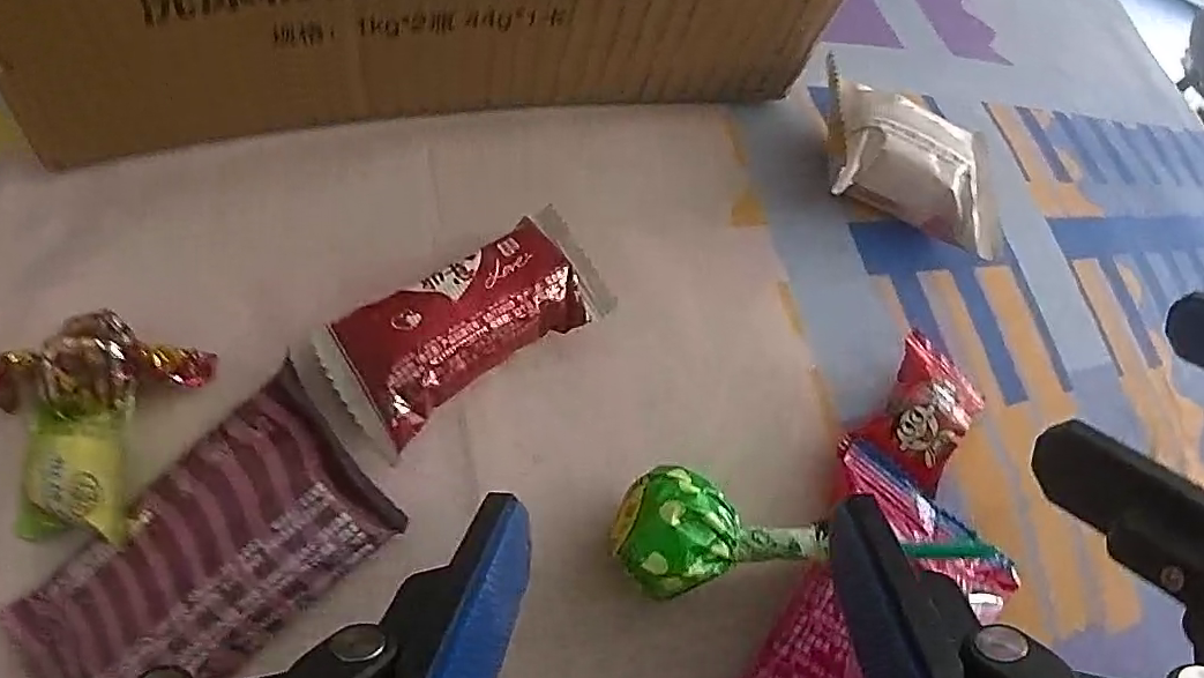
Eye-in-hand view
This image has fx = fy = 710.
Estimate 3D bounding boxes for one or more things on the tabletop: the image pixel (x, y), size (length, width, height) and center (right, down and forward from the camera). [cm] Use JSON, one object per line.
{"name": "small red wrapped candy", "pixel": [404, 355], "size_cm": [6.0, 3.2, 1.9], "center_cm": [-3.1, -0.3, 15.2]}
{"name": "small red wrapped candy", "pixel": [930, 405], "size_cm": [3.8, 2.6, 1.6], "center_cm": [7.8, 1.9, 16.1]}

